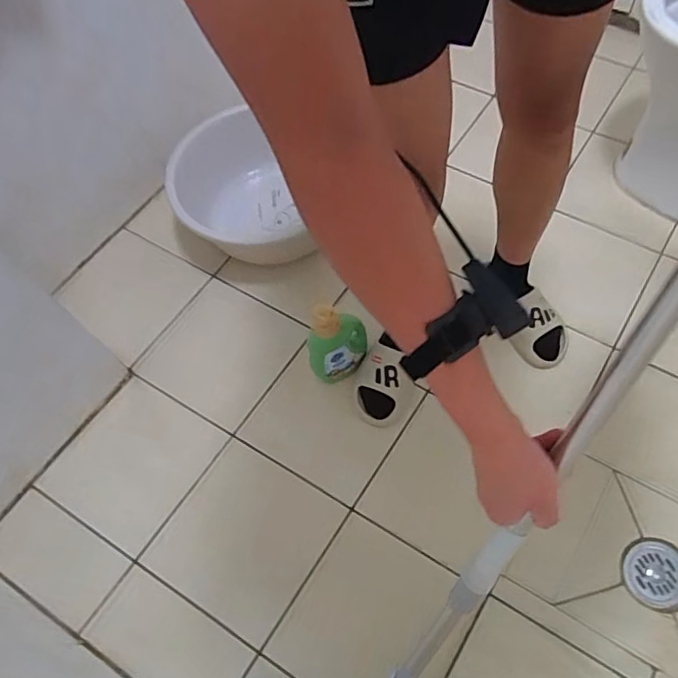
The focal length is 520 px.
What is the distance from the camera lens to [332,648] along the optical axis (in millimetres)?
848

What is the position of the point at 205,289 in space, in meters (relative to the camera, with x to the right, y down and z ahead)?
(-0.314, -0.108, 1.335)

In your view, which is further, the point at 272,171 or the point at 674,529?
the point at 272,171

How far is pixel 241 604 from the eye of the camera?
0.941 m

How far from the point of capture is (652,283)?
117.9cm

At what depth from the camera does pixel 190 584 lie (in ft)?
3.206

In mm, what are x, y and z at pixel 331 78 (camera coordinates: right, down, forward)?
(-2, -170, 375)

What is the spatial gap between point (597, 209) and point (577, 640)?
41.40 inches

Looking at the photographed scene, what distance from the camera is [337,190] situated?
1.325ft

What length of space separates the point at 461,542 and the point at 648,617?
0.358 m

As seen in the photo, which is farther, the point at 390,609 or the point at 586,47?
the point at 390,609

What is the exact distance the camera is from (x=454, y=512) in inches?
37.26

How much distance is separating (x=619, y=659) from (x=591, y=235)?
3.264ft

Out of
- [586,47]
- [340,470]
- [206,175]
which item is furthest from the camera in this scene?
[206,175]

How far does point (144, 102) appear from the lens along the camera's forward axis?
1.435 metres

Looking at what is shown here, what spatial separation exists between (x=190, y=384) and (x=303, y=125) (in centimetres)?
91.6

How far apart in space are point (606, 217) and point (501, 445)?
1.156 metres

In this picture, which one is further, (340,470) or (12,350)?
(340,470)

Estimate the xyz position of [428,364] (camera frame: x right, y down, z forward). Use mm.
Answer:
(73, 23, 407)

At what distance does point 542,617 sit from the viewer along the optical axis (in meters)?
0.852

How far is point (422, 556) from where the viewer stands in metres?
0.913

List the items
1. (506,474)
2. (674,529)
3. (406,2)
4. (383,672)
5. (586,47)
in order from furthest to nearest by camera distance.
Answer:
(674,529), (383,672), (586,47), (406,2), (506,474)

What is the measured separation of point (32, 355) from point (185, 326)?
31.3 centimetres
